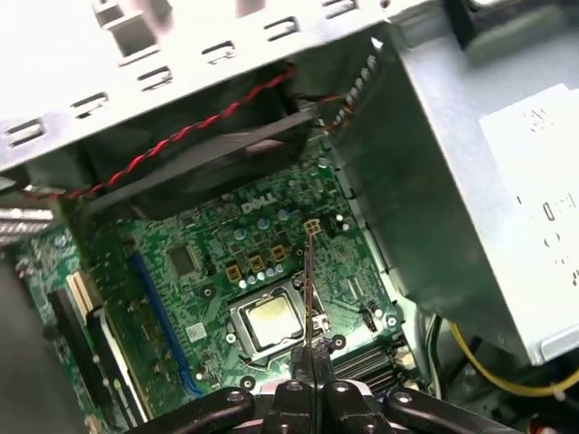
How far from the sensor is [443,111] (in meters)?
0.136

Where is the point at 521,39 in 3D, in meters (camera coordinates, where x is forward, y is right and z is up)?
(0.137, 0.090, 0.071)

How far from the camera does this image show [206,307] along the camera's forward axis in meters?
0.271

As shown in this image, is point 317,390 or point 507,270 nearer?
point 317,390

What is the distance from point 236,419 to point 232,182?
14.2 cm

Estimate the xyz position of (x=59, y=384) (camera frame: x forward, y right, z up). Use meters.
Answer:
(0.257, -0.166, -0.118)

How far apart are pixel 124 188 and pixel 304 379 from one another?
0.300 feet

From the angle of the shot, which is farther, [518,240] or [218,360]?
[218,360]

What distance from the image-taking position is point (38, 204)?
7.72 inches

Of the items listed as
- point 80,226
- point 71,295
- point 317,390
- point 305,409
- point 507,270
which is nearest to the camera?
point 305,409

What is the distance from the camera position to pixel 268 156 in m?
0.199

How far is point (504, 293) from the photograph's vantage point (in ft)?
0.445

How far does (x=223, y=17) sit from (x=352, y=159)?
15.2 centimetres

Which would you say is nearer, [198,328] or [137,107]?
[137,107]

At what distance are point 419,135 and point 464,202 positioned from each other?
33 mm

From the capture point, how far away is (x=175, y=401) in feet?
0.755

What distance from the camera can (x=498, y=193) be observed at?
13.6 centimetres

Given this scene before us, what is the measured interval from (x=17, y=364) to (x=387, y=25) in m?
0.288

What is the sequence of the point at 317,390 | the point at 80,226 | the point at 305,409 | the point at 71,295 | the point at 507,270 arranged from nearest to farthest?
the point at 305,409 → the point at 317,390 → the point at 507,270 → the point at 80,226 → the point at 71,295

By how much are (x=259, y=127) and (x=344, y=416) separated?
97 mm

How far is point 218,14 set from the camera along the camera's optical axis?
116mm

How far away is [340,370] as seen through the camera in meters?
0.274

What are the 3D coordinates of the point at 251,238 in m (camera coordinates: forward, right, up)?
(0.274, -0.028, -0.012)
